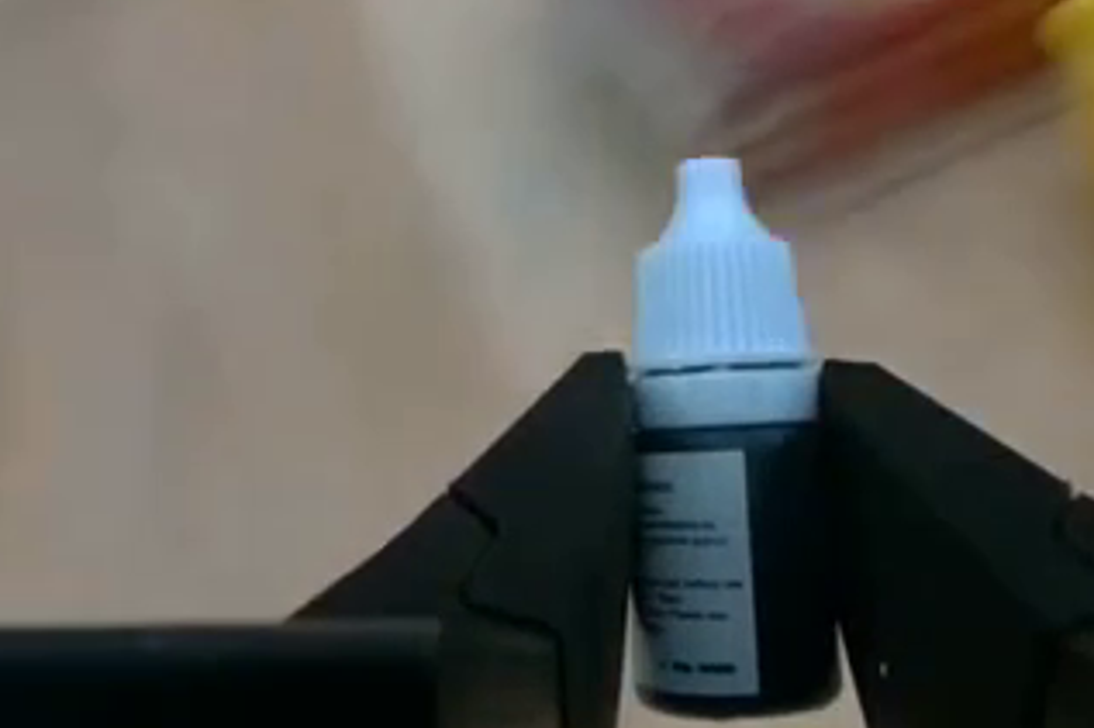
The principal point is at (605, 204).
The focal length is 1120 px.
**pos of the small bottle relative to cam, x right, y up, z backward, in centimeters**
(1.0, -2.4, -9.2)

